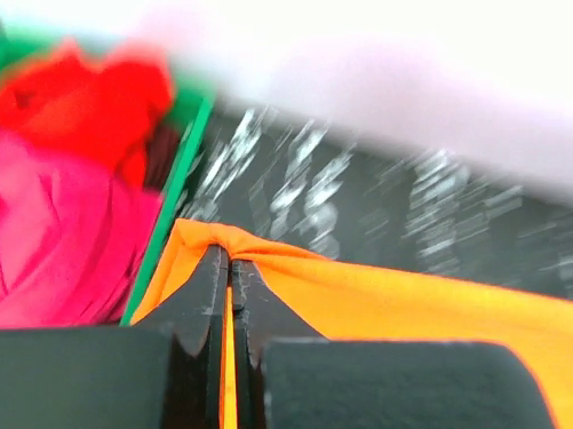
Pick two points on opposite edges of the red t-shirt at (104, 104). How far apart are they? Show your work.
Physical size ≈ 16.1 cm
Edge pixels: (15, 69), (155, 124)
Size in the image = sqrt((155 - 15)^2 + (124 - 69)^2) = 150 px
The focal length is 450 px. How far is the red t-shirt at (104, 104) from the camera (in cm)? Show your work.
Depth = focal length * physical size / size in the image = 450 * 16.1 / 150 = 48.3 cm
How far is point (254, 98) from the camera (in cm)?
51.6
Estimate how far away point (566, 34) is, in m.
0.330
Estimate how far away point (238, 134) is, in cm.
54.3
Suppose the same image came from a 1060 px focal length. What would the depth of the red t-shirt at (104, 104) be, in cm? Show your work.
Depth = focal length * physical size / size in the image = 1060 * 16.1 / 150 = 113.8 cm
